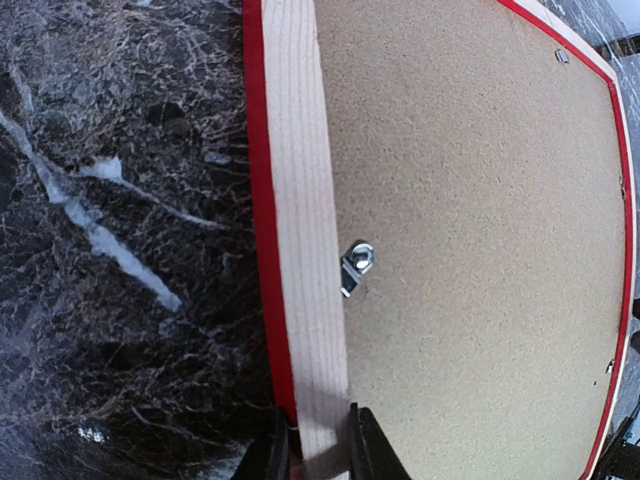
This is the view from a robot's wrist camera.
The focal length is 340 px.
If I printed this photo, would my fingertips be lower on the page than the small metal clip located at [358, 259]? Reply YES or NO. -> YES.
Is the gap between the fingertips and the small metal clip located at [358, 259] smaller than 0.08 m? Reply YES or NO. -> YES.
